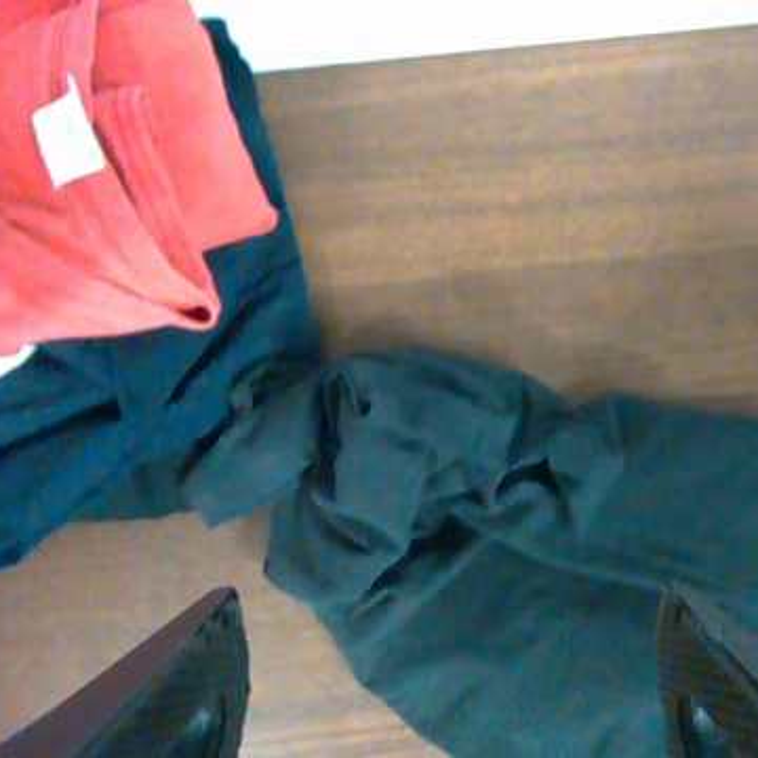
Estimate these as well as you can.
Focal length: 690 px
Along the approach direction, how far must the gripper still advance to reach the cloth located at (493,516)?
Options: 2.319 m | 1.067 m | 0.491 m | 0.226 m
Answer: 0.226 m
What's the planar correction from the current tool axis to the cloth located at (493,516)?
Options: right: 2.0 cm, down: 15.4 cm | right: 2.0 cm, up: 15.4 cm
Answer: right: 2.0 cm, down: 15.4 cm
